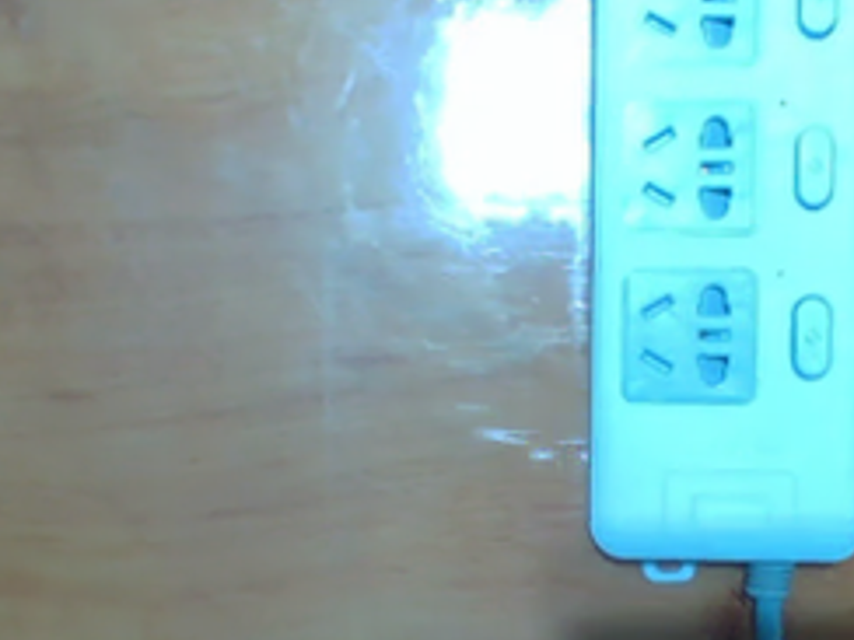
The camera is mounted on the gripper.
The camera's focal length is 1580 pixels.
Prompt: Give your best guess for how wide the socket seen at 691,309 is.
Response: 0.032 metres

